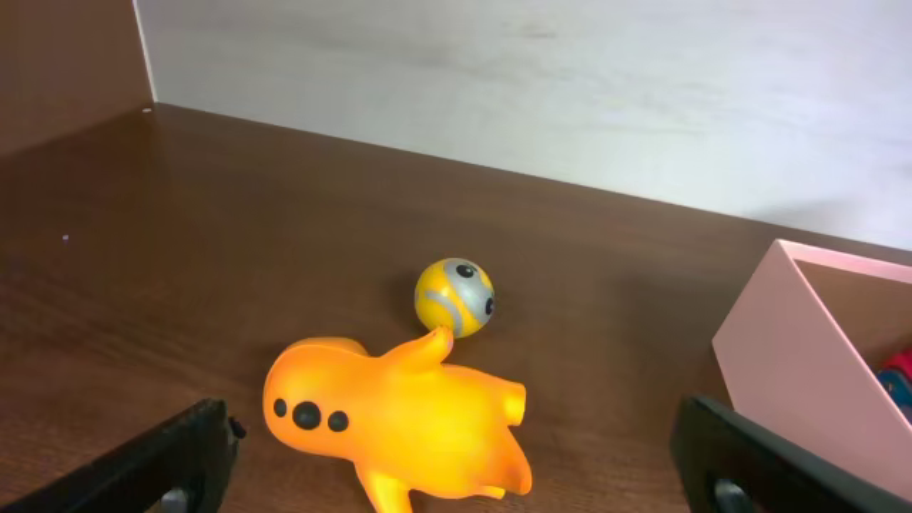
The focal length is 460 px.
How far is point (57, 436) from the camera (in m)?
0.243
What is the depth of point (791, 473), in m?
0.064
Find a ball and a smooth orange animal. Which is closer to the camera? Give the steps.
Ball: at (453, 291), depth: about 30.6 cm
Smooth orange animal: at (396, 412), depth: about 21.4 cm
Depths: 21.4 < 30.6
Closer: smooth orange animal
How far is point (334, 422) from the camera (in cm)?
21.5
